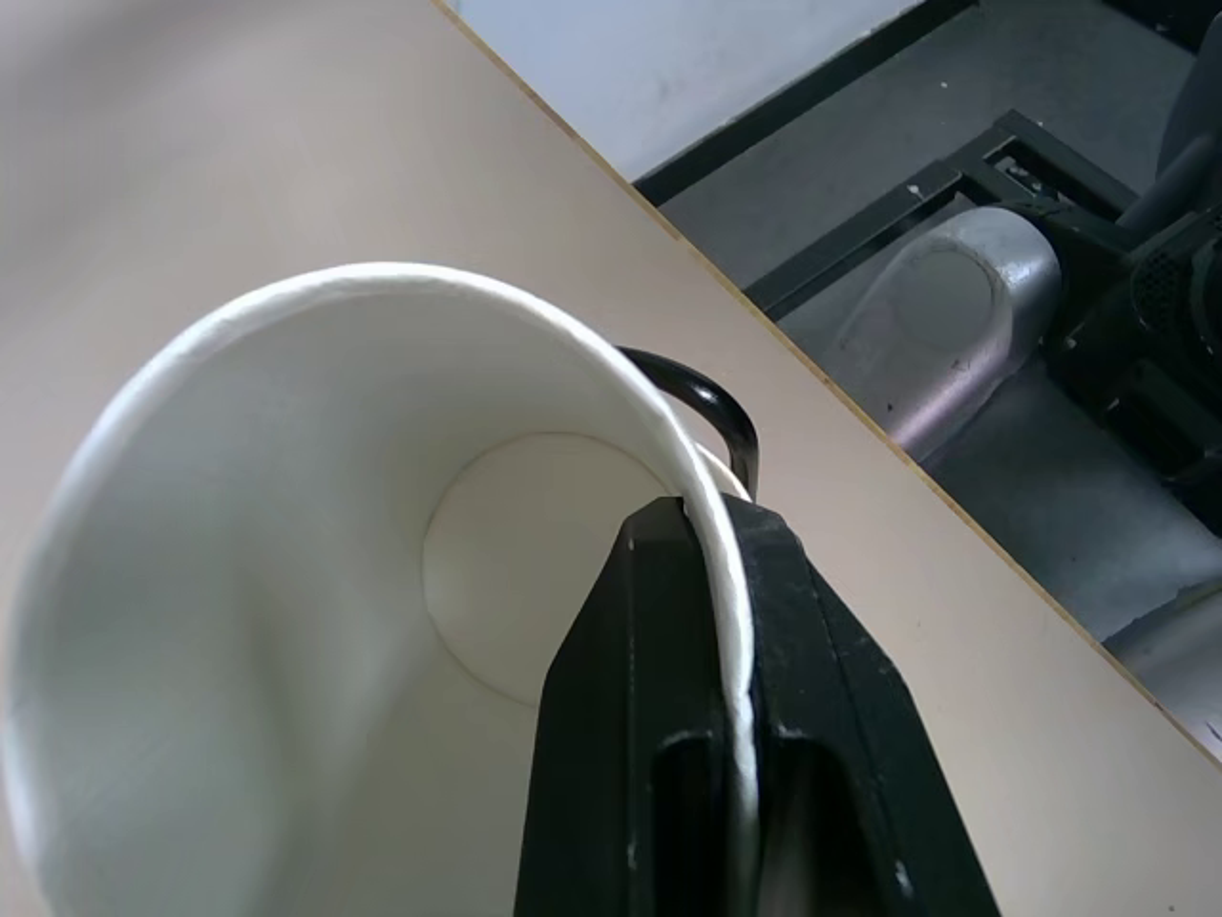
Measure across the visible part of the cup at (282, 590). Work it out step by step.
Actual span ~ 6.5 cm
Opposite edges: (20, 590), (745, 590)
Span in pixels = 745 - 20 = 725 px
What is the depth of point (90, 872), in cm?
6.9
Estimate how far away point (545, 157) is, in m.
0.319
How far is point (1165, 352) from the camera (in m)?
0.340
